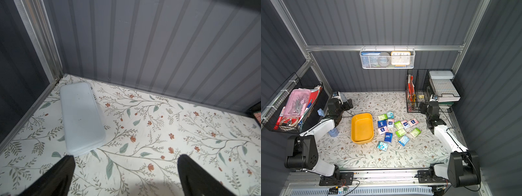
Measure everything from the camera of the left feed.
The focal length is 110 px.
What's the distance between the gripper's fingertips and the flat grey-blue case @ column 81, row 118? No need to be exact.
Distance is 8 in.

